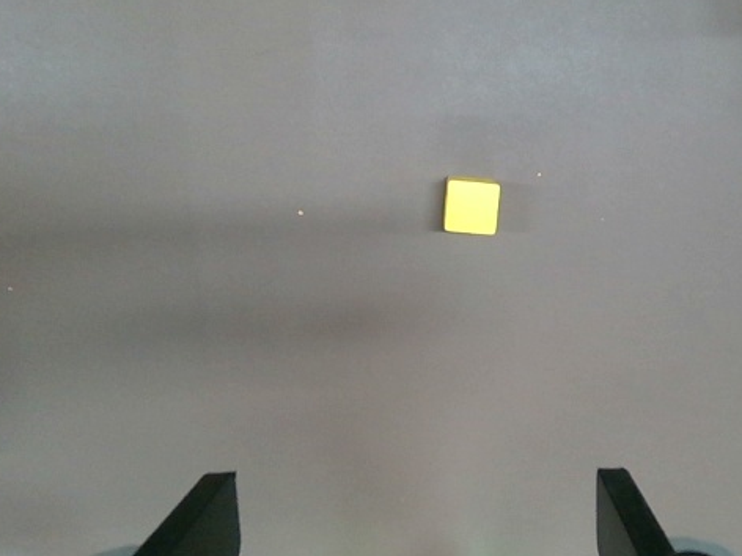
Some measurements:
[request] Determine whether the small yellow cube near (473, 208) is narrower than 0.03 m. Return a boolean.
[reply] False
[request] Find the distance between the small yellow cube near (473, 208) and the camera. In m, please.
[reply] 0.586 m or so.
